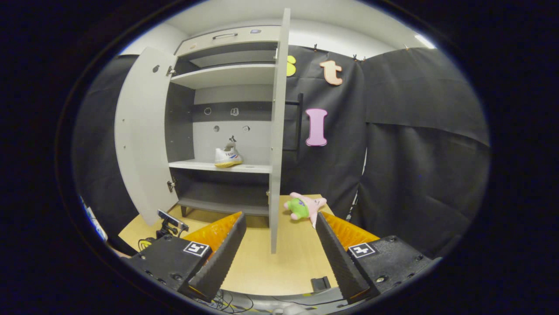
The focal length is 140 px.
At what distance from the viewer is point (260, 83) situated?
2.057ft

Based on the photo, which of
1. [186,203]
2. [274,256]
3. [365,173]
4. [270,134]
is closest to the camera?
[274,256]

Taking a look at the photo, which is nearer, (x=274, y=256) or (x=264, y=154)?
(x=274, y=256)

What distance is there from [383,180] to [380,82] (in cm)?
87.5

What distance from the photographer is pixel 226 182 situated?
793 mm

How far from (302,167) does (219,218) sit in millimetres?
719

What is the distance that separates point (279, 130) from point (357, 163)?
107.2 centimetres

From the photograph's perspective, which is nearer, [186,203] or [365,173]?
[186,203]

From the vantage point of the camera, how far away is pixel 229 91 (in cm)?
66.8

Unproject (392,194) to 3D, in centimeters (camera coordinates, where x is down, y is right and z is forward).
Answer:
(27.6, 82.1, 75.1)

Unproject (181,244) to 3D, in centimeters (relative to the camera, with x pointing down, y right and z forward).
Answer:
(6.6, -6.9, 6.1)

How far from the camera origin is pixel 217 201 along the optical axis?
0.581m

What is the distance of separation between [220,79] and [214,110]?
8.78 inches

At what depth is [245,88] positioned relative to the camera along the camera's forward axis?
0.669 m

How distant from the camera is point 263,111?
2.347 ft

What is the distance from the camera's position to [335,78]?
2.900 feet

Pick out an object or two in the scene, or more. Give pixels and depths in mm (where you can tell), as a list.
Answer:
- cabinet (227,74): 461 mm
- wall (415,131)
- toy (303,206): 742 mm

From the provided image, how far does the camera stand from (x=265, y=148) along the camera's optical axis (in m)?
0.778
